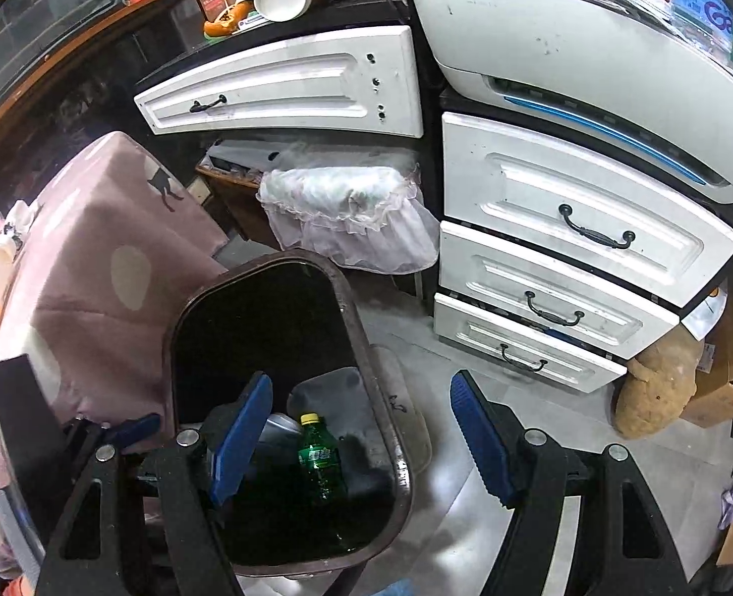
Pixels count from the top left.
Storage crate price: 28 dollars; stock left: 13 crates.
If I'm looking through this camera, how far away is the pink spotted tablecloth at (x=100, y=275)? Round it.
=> Maybe 19 cm.
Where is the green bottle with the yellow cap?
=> The green bottle is in the dark open bin.
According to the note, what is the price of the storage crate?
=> The storage crate costs 28 dollars.
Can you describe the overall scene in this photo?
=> A gripper with blue pads is over a dark open bin in a room with a grey tiled floor. White drawers with black handles stand behind it, and a pink patterned cloth is draped on the left. Household items are scattered around the furniture.
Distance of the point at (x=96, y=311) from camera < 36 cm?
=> Yes
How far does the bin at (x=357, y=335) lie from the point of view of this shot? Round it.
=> Its depth is about 25 cm.
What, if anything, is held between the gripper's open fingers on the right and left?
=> Nothing.
